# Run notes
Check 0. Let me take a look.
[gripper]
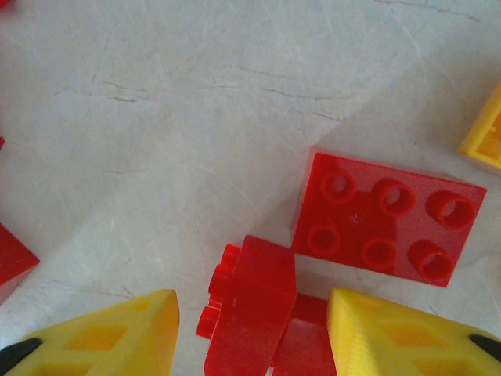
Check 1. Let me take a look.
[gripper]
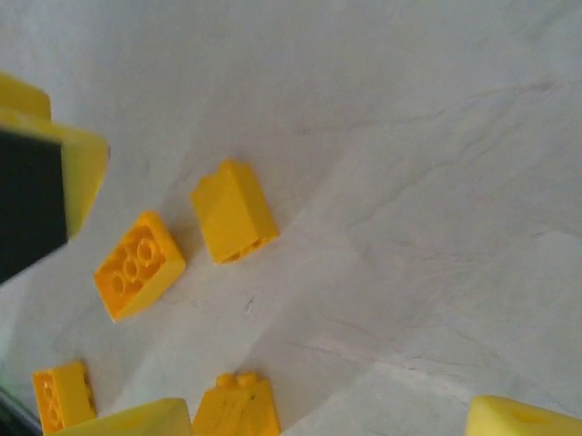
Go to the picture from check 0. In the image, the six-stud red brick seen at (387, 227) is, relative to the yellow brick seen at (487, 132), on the left.
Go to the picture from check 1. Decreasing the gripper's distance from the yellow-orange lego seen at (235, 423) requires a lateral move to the left.
